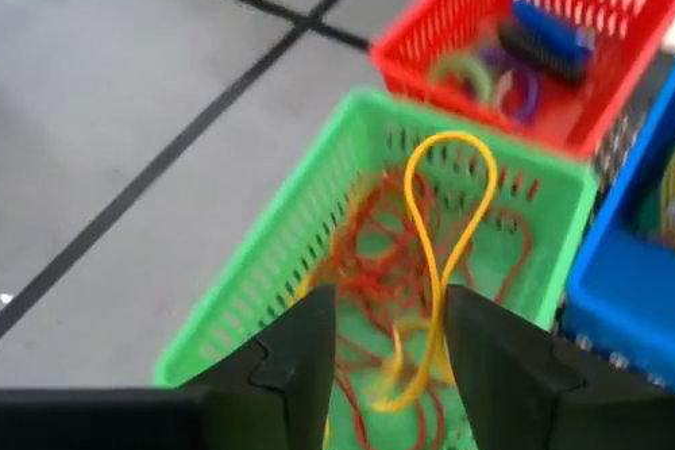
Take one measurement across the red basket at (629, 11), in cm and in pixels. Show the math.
True size ≈ 12.2 cm
Opposite edges: (381, 70), (643, 70)
Apparent size = 643 - 381 = 262 px
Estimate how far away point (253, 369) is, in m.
0.065
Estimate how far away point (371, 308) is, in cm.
20.9
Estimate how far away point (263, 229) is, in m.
0.171
